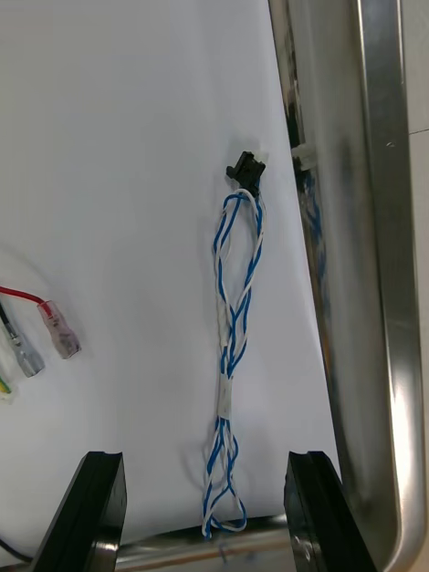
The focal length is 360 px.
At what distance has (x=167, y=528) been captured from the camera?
16.0 centimetres

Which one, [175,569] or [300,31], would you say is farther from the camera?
[175,569]

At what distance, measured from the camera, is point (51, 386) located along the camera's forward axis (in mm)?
139

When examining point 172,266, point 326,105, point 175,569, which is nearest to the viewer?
point 326,105

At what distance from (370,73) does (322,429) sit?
0.422 feet

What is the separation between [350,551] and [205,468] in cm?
9.2

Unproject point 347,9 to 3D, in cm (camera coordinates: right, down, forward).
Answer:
(3.4, -7.1, 9.2)

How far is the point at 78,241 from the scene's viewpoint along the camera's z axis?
126 millimetres

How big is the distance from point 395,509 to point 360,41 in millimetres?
150

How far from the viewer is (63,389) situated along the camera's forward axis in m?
0.140

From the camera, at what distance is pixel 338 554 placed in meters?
0.069

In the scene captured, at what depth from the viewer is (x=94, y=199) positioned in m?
0.122

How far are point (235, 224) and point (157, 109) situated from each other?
0.046 meters

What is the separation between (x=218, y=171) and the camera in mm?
123

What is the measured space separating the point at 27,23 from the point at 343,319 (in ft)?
0.460

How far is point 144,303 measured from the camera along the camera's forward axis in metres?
0.133

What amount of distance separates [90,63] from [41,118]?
0.077 ft

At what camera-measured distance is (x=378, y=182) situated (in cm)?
10.0

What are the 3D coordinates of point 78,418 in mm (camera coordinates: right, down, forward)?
(-55, 53, 143)

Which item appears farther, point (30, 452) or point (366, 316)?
point (30, 452)

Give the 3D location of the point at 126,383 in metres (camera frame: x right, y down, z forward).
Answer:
(-0.035, 0.038, 0.141)

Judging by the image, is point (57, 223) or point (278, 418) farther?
point (278, 418)

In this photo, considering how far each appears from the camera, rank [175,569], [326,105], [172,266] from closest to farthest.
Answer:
1. [326,105]
2. [172,266]
3. [175,569]
